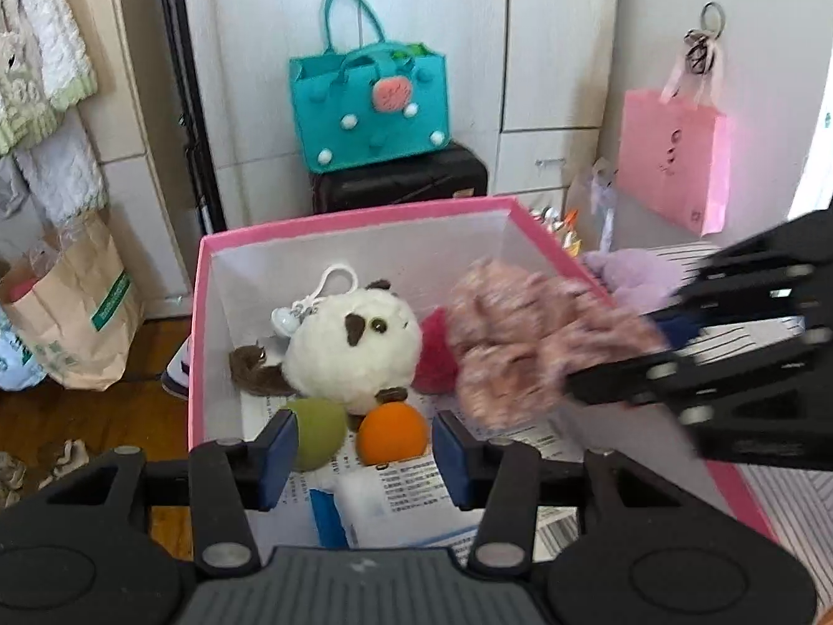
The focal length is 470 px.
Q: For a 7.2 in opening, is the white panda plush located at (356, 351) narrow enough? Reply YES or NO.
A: YES
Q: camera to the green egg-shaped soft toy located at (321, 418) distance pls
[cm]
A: ~24.8 cm
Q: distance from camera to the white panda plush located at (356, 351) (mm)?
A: ~254 mm
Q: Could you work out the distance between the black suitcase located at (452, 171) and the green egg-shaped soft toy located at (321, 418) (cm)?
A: ~76.8 cm
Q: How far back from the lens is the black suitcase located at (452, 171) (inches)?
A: ~35.5 in
